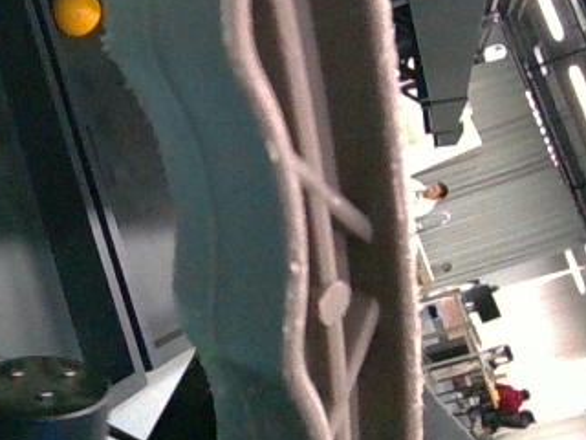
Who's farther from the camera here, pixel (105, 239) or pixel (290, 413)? pixel (105, 239)
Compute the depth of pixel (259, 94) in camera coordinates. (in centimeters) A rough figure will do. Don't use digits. six centimetres
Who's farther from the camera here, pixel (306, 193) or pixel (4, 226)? pixel (4, 226)
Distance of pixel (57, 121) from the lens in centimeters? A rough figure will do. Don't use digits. ninety-five centimetres
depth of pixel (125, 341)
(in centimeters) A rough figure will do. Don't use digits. ninety-three centimetres
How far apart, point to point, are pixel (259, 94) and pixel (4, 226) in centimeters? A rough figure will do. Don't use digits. eighty-six centimetres
